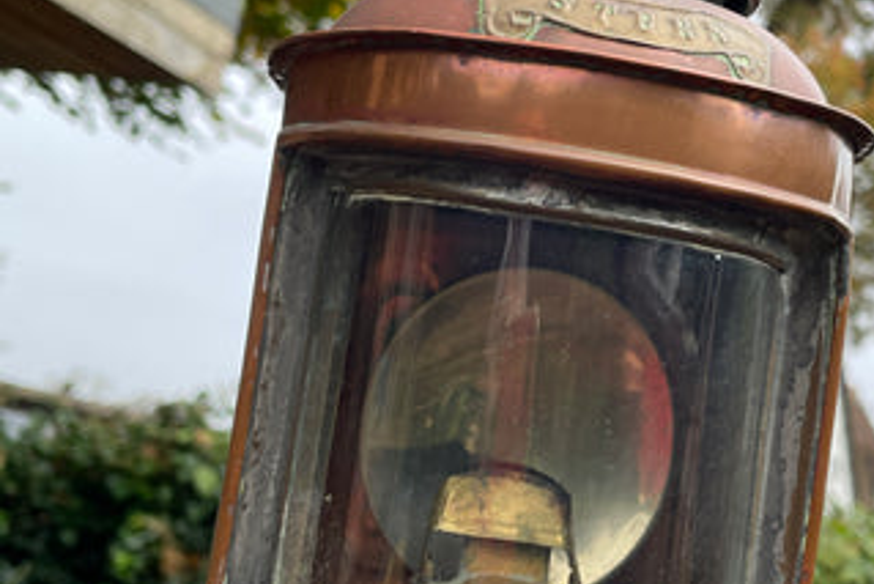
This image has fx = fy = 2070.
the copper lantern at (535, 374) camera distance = 39.8 cm
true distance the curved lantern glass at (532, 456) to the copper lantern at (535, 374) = 1.6 cm
